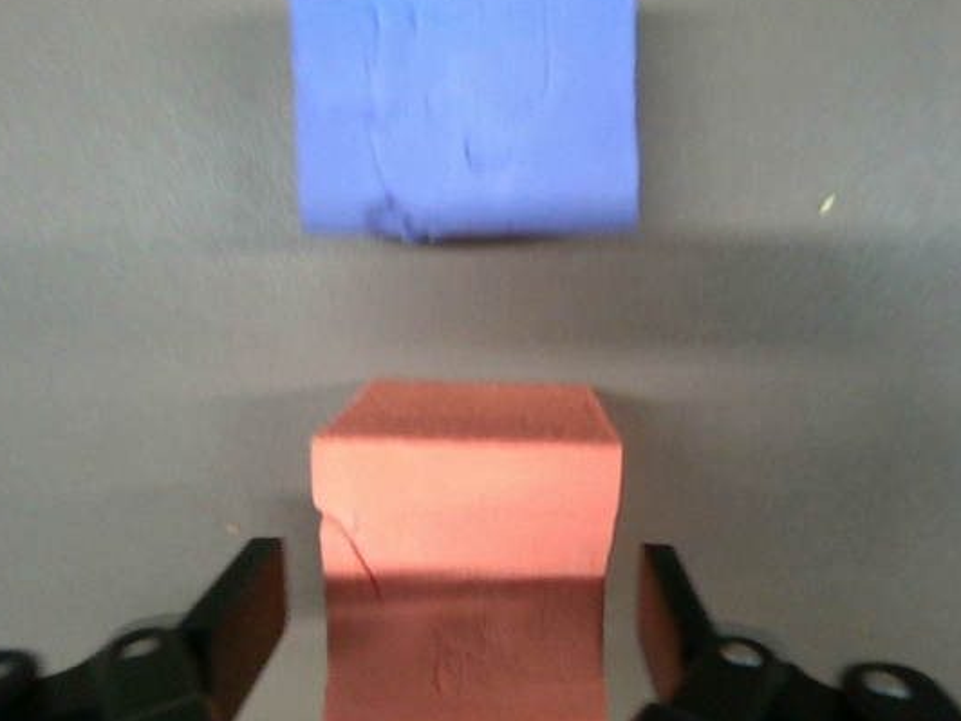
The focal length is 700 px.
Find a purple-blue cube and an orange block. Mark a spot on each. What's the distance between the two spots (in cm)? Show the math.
Purple-blue cube: at (466, 20), depth: about 11.9 cm
Orange block: at (466, 496), depth: about 12.9 cm
Gap in the image plane: about 8.3 cm
Depth gap = 12.9 - 11.9 = 1.0 cm
Straight-line distance = sqrt(gap in the image plane^2 + depth gap^2) = sqrt(8.3^2 + 1.0^2) = 8.4 cm
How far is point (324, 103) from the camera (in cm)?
12.0
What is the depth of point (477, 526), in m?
0.130
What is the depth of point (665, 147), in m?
0.181
